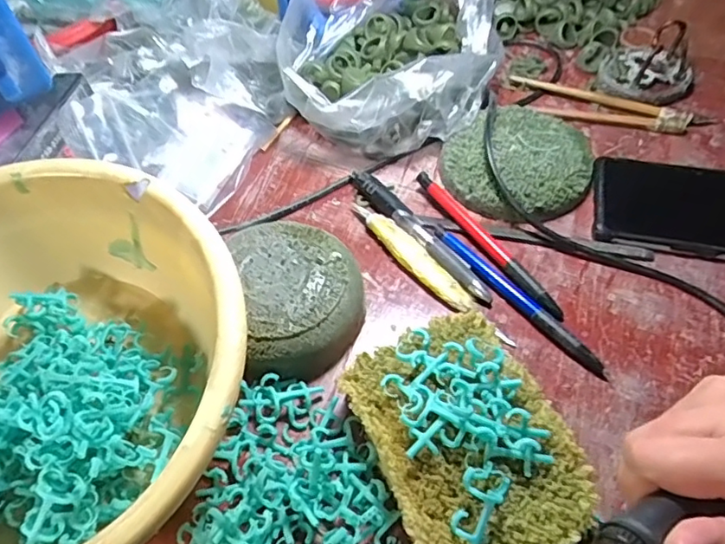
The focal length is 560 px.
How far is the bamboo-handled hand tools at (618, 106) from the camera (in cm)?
45.6
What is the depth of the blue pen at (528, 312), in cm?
36.1
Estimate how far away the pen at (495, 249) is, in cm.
38.6
